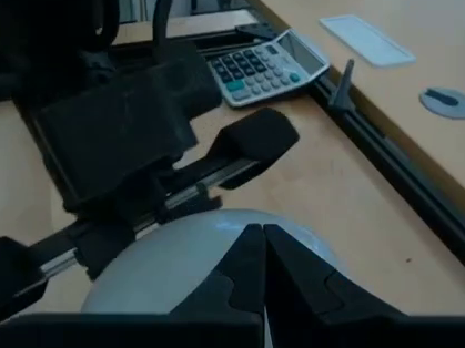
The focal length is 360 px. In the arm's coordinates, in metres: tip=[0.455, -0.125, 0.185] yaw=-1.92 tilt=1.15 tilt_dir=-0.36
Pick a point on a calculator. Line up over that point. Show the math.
Calculator: pixel (261, 72)
Where the gripper would land: below the image
Error right in the image: about 0.037 m
Error up in the image: about 0.384 m
Image right, in the arm's axes = (cos(yaw), sin(yaw)) = (cos(-1.92), sin(-1.92)) = (-0.342, -0.940)
Image up, in the arm's axes = (-sin(yaw), cos(yaw)) = (0.940, -0.342)
Move = error right * image right + error up * image up = 0.037 * (-0.342, -0.940) + 0.384 * (0.940, -0.342) = (0.348, -0.166) m
Target = tip + move = (0.455, -0.125) + (0.348, -0.166) = (0.803, -0.291) m
Distance to move = sqrt(0.348^2 + (-0.166)^2) = 0.386 m
Lined up before moving (within 0.02 m)? 0.386 >= 0.02, so no
